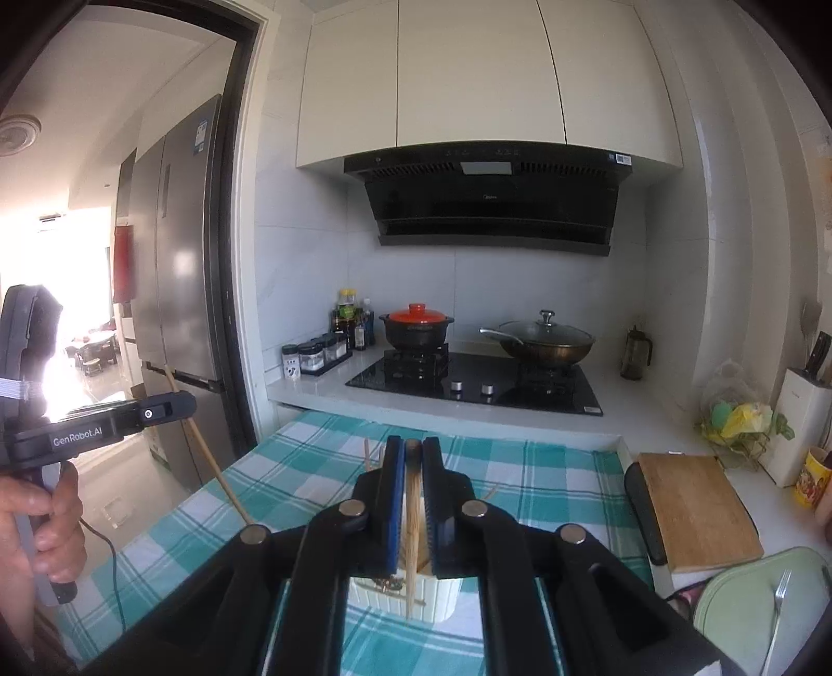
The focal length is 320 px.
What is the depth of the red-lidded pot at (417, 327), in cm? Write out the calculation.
Actual span ≈ 20.2 cm
Edge pixels: (384, 324), (446, 328)
Apparent span = sqrt((446 - 384)^2 + (328 - 324)^2) = 62 px
Depth = focal length * actual span / apparent span = 320 * 20.2 / 62 = 104.3 cm
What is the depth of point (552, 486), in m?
0.574
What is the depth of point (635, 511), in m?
0.442
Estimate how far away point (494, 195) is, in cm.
94.5
